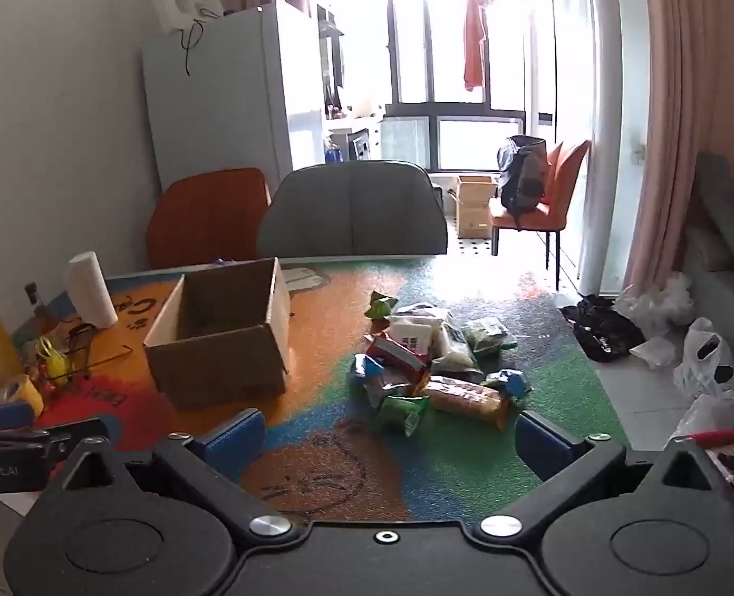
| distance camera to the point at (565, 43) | 1.9 m |
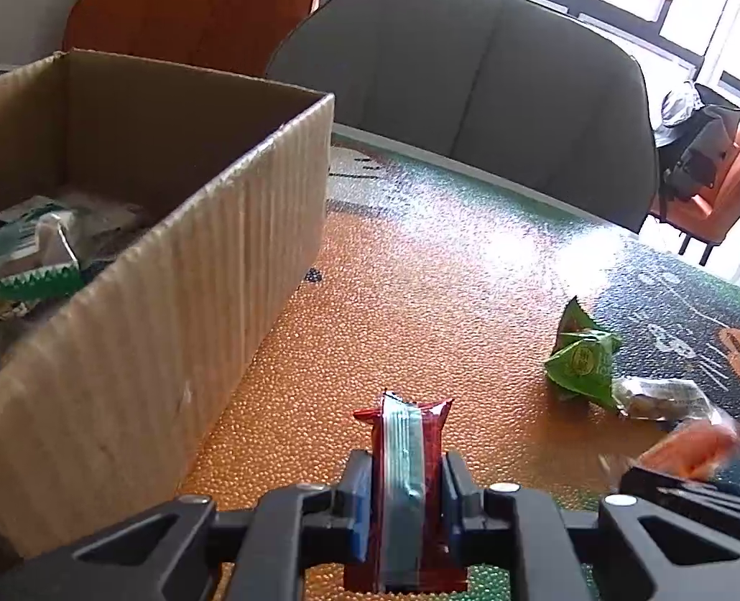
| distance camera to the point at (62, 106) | 0.2 m |
